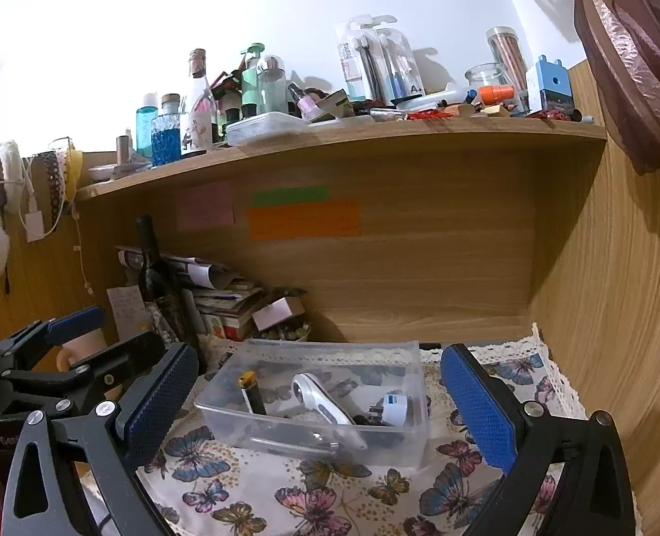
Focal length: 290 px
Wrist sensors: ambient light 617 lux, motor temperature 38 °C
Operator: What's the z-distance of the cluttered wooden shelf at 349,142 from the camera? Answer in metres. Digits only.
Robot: 0.259
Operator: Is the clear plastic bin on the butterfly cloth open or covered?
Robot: Open
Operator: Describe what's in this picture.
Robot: Gripper jaws with blue pads reach toward a clear bin of small items on a butterfly-patterned cloth, beneath a wooden shelf crowded with bottles and other odds and ends.
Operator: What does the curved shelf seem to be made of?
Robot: The shelf looks like it's made of wood or a wood-look board.
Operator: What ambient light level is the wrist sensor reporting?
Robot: The ambient light reading is 617 lux.
